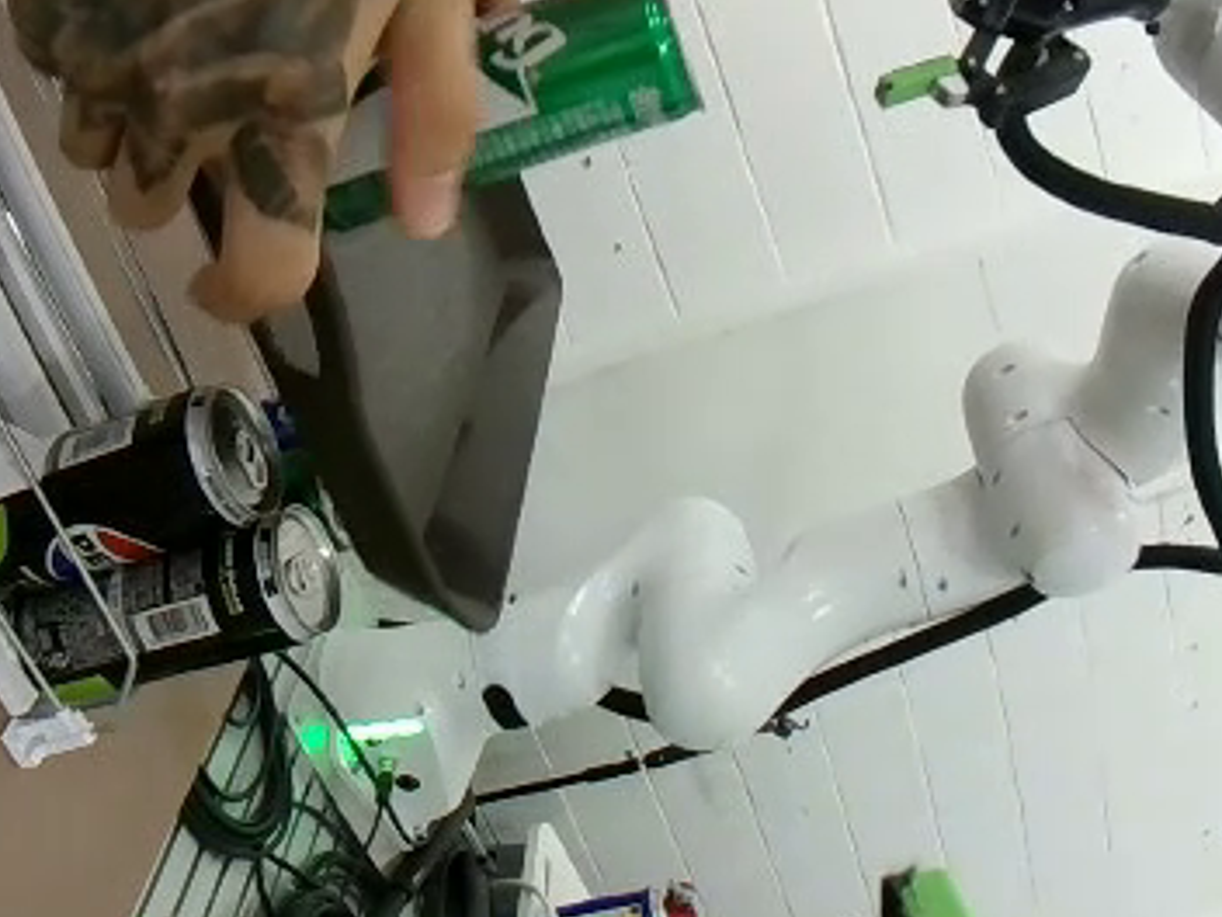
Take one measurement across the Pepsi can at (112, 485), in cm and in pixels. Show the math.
True size ~ 5.4 cm
Edge pixels: (92, 428), (140, 562)
Size in pixels = sqrt((140 - 92)**2 + (562 - 428)**2) = 142 px
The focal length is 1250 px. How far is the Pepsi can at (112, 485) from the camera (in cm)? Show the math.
Depth = focal length * true size / size in pixels = 1250 * 5.4 / 142 = 47.5 cm
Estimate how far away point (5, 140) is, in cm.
57.0
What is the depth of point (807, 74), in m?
1.859
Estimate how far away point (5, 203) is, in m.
0.567
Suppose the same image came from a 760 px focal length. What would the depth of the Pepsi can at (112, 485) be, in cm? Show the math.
Depth = focal length * true size / size in pixels = 760 * 5.4 / 142 = 28.9 cm
